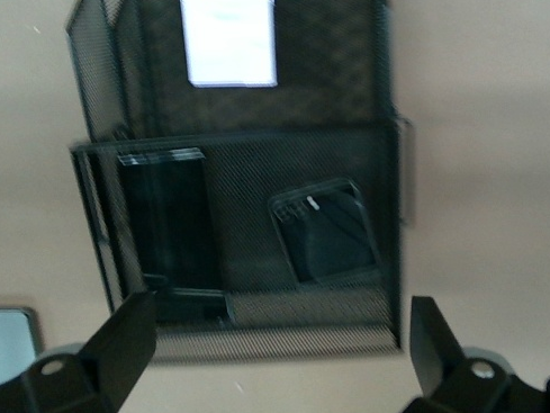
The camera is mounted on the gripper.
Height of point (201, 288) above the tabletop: 3.3 cm
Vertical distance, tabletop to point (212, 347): 13.9 cm
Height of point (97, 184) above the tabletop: 12.6 cm
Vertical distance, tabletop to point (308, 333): 12.9 cm
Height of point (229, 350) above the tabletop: 14.3 cm
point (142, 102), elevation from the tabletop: 1.9 cm
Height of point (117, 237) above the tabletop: 11.5 cm
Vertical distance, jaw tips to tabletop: 31.6 cm
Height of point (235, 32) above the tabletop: 0.0 cm
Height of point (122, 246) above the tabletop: 11.1 cm
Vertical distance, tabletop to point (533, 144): 0.0 cm
